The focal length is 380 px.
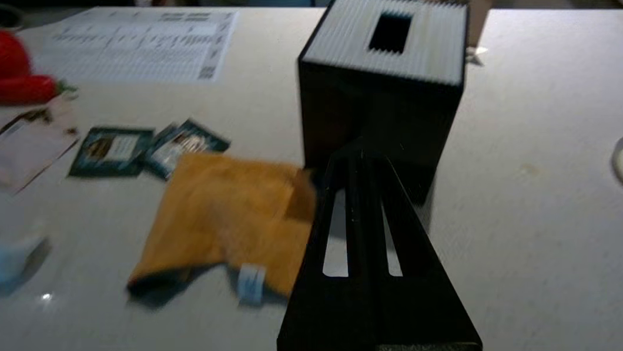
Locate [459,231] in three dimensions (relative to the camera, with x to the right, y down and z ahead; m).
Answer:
(0.148, 0.056, 0.375)

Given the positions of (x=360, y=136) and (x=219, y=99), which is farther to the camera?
(x=219, y=99)

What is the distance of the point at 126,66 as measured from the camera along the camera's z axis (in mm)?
556

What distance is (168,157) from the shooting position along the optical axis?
16.41 inches

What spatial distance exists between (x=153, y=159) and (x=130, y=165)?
24 mm

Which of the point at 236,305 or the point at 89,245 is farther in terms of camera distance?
the point at 89,245

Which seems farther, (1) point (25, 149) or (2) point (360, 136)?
(1) point (25, 149)

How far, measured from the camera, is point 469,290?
0.334 meters

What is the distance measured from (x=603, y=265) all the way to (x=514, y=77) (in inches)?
11.60

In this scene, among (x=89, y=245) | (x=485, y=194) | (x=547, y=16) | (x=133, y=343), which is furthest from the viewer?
(x=547, y=16)

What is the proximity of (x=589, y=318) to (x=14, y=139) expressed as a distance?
1.964 ft

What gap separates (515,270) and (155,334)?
0.316 meters

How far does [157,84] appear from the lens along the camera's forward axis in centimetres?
52.8

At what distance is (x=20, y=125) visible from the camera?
448mm

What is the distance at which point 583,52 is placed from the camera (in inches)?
22.44

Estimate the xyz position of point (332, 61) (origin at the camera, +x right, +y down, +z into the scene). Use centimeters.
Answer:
(1.7, -8.8, 29.7)

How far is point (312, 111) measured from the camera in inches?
13.06

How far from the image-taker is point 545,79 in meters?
0.531

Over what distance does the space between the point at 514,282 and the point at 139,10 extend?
69.9 centimetres

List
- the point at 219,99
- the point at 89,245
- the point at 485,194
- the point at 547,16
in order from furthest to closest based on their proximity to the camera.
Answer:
the point at 547,16 > the point at 219,99 > the point at 485,194 > the point at 89,245

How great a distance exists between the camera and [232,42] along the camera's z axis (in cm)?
61.3

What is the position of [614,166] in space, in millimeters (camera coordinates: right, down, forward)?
(350, -10, 424)

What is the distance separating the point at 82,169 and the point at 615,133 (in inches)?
24.41
